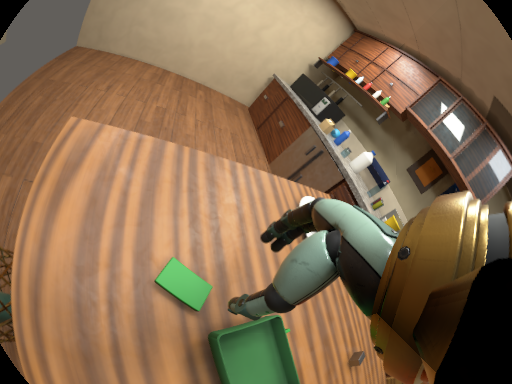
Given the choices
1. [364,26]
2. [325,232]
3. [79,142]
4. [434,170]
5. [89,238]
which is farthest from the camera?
[364,26]

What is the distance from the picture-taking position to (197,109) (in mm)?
2292

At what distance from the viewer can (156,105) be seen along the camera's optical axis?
1.787 meters

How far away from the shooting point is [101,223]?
0.198 meters

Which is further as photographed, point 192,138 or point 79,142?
point 192,138

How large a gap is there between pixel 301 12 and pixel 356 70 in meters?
1.434

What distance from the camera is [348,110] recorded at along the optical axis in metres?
2.972

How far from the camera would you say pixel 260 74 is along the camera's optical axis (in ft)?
9.756

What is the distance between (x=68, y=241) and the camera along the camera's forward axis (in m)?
0.146

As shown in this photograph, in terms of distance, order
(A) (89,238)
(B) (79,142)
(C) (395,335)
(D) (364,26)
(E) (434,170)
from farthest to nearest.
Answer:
(D) (364,26) > (E) (434,170) > (B) (79,142) > (A) (89,238) > (C) (395,335)

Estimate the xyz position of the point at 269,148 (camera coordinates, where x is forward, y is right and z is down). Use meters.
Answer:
(2.708, 0.208, -0.671)

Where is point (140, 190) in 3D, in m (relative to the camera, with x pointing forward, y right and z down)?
(0.274, -0.206, -0.003)

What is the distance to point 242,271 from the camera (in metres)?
0.321

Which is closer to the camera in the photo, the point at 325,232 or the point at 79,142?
the point at 325,232

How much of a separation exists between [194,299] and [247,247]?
0.537 ft

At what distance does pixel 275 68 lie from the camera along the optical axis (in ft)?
9.543

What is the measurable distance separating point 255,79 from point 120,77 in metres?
2.435

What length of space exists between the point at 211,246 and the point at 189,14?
10.895ft

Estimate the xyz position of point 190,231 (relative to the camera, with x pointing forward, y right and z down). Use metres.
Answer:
(0.300, -0.117, 0.070)

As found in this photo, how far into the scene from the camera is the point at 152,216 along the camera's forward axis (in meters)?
0.267

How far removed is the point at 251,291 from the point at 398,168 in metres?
2.946

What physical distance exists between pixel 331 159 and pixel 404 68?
196.5 cm

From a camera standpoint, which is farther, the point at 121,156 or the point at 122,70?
the point at 122,70
